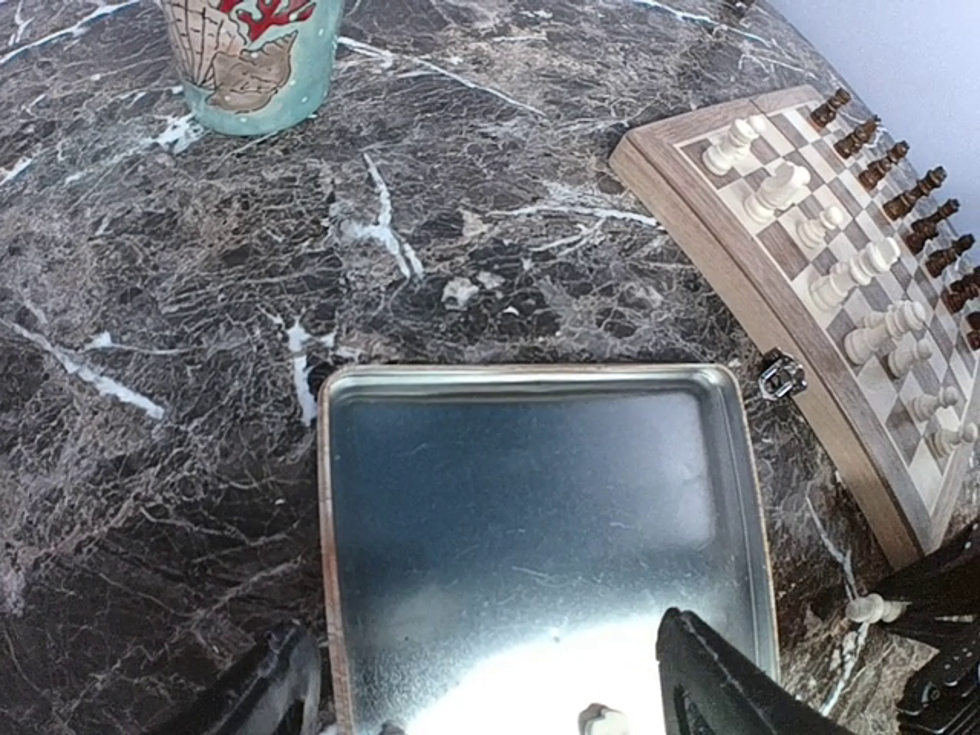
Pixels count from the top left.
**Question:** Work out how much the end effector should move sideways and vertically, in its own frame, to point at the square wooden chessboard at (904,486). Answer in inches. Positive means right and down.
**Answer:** +8.7, +2.1

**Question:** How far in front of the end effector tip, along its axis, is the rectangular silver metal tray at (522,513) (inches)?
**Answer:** 3.2

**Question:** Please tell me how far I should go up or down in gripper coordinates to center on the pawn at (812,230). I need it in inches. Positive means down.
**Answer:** -2.3

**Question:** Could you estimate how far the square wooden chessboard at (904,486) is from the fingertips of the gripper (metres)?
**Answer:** 0.249

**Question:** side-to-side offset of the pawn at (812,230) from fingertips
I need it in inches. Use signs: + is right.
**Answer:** +7.2

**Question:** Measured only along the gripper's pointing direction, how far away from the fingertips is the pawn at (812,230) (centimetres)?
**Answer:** 19.3

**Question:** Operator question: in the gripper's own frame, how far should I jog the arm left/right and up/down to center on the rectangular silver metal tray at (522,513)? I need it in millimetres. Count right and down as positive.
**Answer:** +13, +33

